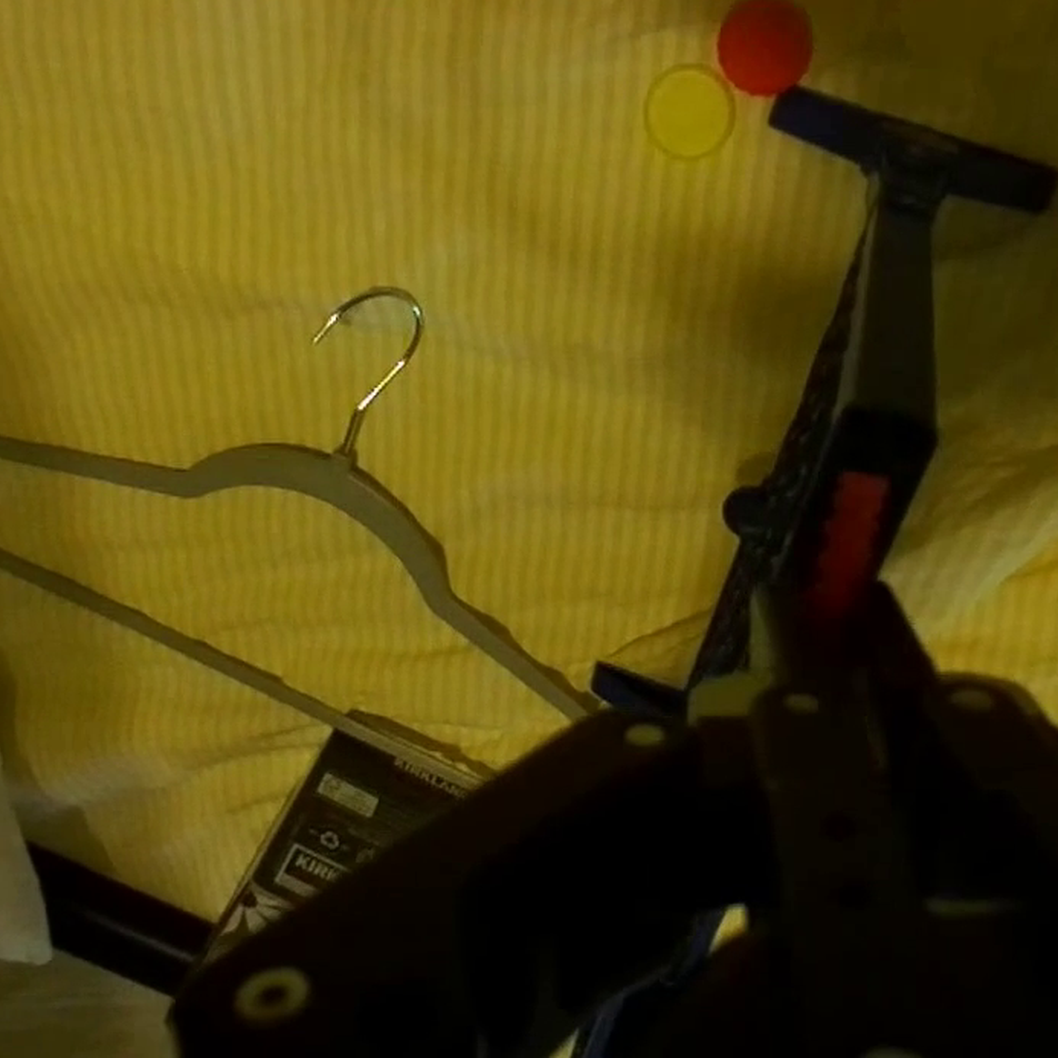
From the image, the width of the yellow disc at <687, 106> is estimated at 3.0 centimetres.
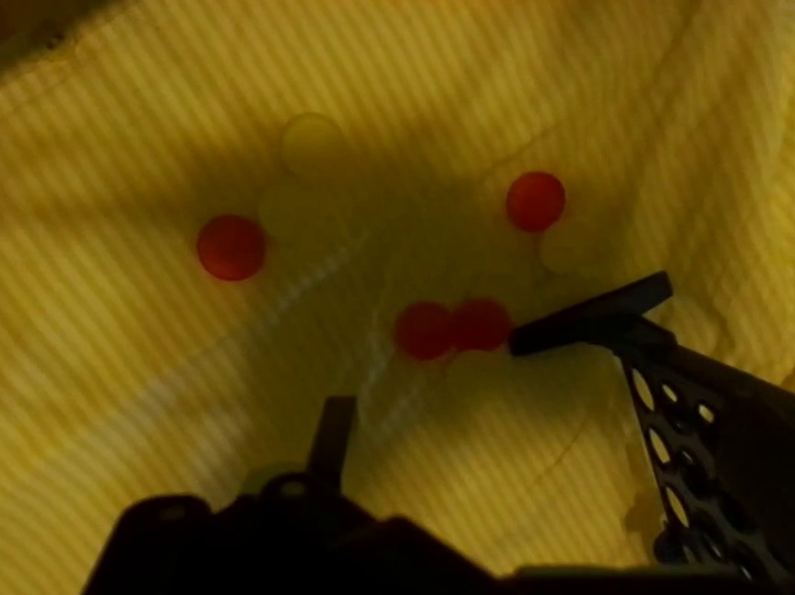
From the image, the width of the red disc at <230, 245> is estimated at 3.2 centimetres.
